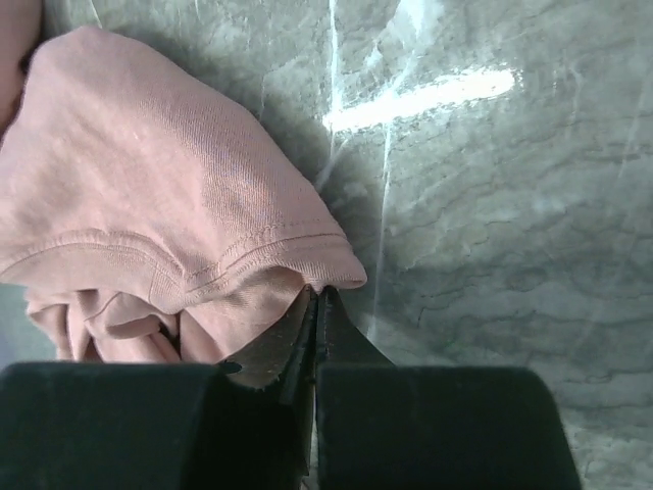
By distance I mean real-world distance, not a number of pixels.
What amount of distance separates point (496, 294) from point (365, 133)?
62 mm

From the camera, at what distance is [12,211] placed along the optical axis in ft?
0.572

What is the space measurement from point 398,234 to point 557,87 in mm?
59

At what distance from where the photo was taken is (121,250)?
0.561 feet

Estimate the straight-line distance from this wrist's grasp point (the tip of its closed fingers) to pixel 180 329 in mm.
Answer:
93

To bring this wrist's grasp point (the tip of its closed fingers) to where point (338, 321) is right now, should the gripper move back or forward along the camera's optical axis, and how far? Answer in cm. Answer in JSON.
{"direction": "back", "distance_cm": 4.5}

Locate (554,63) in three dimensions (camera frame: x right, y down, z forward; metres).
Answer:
(0.050, -0.040, 0.090)

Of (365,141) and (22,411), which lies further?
(365,141)

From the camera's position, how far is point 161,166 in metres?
0.150

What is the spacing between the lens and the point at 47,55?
0.158 metres

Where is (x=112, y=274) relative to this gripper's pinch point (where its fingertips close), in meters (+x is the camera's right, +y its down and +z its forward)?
(-0.093, -0.005, 0.027)

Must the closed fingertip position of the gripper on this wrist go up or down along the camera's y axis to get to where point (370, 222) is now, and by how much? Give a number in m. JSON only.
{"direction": "up", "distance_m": 0.025}

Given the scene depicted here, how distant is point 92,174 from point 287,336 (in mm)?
123

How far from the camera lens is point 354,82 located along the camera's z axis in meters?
0.120

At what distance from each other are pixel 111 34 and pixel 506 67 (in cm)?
14.8

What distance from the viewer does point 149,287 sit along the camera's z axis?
16.9cm

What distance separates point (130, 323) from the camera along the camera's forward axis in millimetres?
193

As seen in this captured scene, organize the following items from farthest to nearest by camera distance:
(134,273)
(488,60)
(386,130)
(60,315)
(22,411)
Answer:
(60,315) → (134,273) → (386,130) → (488,60) → (22,411)

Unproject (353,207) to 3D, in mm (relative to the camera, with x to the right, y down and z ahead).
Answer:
(6, -12, 137)

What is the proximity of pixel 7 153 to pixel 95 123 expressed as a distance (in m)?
0.058

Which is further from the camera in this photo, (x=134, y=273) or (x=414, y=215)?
(x=134, y=273)

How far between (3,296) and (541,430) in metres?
0.691

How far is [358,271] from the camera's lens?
0.438 ft

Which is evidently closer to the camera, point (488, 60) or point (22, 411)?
point (22, 411)

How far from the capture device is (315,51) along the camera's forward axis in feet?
0.408

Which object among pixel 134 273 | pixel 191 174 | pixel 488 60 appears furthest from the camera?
pixel 134 273

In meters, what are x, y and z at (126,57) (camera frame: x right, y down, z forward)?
(-0.079, -0.070, 0.150)
